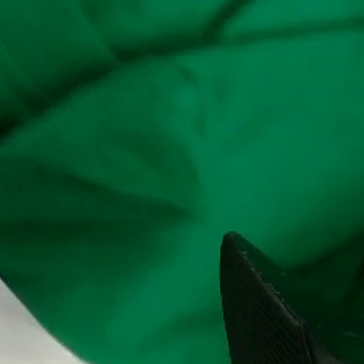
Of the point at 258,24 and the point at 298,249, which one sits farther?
the point at 298,249

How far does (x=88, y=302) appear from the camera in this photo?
6.27 inches

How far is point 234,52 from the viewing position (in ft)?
0.492

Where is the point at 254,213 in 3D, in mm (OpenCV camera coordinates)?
(20, 9, 179)

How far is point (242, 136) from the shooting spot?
16.2 centimetres

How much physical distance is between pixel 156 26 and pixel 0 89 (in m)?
0.038

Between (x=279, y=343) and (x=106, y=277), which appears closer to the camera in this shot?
(x=279, y=343)

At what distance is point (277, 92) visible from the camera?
16.2 cm

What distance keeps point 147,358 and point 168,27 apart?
0.096m

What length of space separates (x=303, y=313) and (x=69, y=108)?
0.064 m

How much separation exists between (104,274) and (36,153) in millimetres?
42

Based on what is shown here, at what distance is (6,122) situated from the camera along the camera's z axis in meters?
0.130

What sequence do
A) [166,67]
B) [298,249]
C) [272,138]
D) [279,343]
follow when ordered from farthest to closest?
[298,249], [272,138], [166,67], [279,343]

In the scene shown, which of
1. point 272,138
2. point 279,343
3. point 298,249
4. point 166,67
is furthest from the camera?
point 298,249

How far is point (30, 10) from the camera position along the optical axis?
12.2cm

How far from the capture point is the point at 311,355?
84mm

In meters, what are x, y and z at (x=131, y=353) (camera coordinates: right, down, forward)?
(-0.015, 0.049, 0.175)

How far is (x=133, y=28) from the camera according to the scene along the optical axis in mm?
136

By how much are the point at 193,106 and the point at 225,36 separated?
0.019 metres

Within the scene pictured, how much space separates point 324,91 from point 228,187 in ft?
0.121

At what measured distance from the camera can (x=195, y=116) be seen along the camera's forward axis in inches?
5.92

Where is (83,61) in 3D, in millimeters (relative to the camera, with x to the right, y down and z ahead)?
(-22, -26, 132)

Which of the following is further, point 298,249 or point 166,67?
point 298,249
